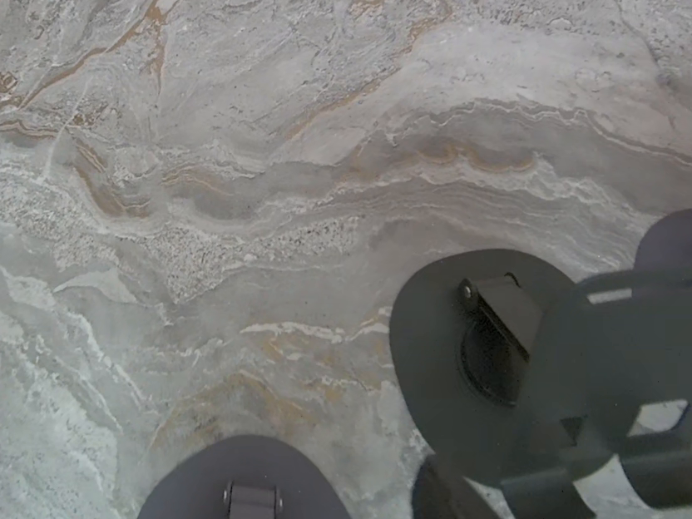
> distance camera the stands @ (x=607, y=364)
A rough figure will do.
17 cm
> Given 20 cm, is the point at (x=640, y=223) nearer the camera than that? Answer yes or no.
no
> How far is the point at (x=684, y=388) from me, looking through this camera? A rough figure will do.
19 cm
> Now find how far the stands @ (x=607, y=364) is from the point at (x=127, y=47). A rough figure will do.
25 cm
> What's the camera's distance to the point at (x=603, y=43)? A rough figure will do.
30 cm
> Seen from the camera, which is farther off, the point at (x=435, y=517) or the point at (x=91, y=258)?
the point at (x=91, y=258)
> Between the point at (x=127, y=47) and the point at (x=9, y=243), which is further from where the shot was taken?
the point at (x=127, y=47)
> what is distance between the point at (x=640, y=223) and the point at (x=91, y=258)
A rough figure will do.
24 cm
